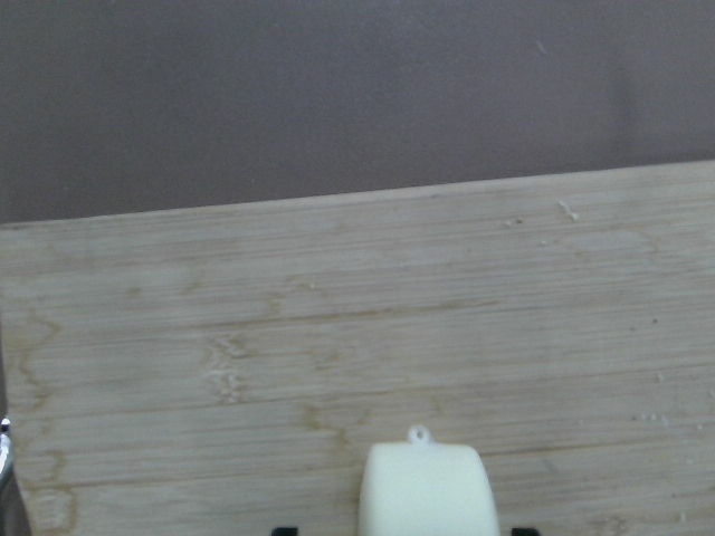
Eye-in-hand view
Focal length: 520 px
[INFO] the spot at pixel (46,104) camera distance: 0.182 meters
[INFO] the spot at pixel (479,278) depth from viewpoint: 0.163 meters
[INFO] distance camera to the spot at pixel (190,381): 0.164 meters
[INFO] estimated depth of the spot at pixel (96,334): 0.165 meters
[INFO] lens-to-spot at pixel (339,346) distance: 0.164 meters
